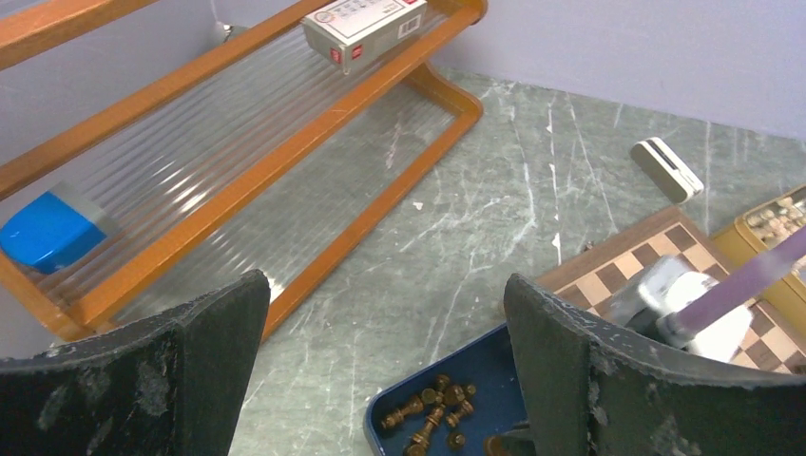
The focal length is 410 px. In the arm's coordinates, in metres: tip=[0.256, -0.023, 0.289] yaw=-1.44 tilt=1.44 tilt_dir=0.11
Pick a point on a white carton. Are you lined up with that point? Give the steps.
White carton: at (356, 28)
Spot straight below the gripper: (353, 402)
Gap right in the image ≈ -0.024 m
Gap up in the image ≈ 0.283 m
Image right, in the arm's axes = (cos(yaw), sin(yaw)) = (cos(-1.44), sin(-1.44)) = (0.130, -0.991)
Image up, in the arm's axes = (-sin(yaw), cos(yaw)) = (0.991, 0.130)
Move = gap right · image right + gap up · image up = -0.024 · (0.130, -0.991) + 0.283 · (0.991, 0.130) = (0.277, 0.061) m
Goal = tip + move = (0.256, -0.023) + (0.277, 0.061) = (0.533, 0.038) m
Length of the move = √(0.277² + 0.061²) = 0.284 m
Lined up (within 0.02 m)? 0.284 ≥ 0.02, so no
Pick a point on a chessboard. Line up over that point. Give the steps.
Chessboard: at (585, 279)
Spot straight below the gripper: (353, 402)
Gap right in the image ≈ 0.250 m
Gap up in the image ≈ 0.130 m
Image right, in the arm's axes = (cos(yaw), sin(yaw)) = (cos(-1.44), sin(-1.44)) = (0.130, -0.991)
Image up, in the arm's axes = (-sin(yaw), cos(yaw)) = (0.991, 0.130)
Move = gap right · image right + gap up · image up = 0.250 · (0.130, -0.991) + 0.130 · (0.991, 0.130) = (0.161, -0.231) m
Goal = tip + move = (0.256, -0.023) + (0.161, -0.231) = (0.417, -0.254) m
Length of the move = √(0.161² + (-0.231)²) = 0.282 m
Lined up before the move (within 0.02 m)? 0.282 ≥ 0.02, so no
